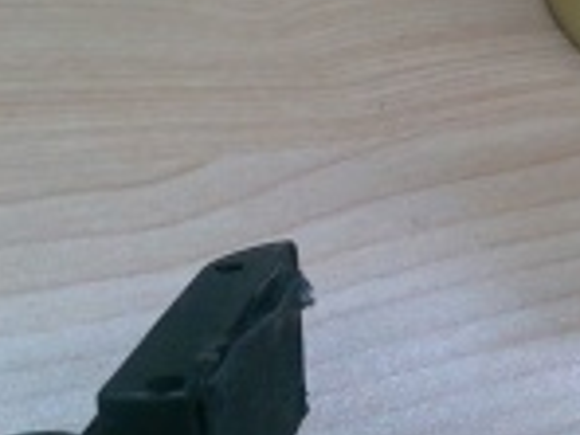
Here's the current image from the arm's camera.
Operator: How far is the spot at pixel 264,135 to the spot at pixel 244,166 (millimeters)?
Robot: 9 mm.
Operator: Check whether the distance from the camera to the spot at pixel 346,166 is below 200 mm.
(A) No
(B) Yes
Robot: (B) Yes
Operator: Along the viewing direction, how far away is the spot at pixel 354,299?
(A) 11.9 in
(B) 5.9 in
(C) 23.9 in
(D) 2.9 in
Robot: (B) 5.9 in
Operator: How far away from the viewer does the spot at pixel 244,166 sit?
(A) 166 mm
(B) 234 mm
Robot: (A) 166 mm
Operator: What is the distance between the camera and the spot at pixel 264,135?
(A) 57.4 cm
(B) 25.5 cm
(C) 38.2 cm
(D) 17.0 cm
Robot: (D) 17.0 cm
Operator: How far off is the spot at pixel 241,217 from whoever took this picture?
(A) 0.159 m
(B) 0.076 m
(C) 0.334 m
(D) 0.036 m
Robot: (A) 0.159 m
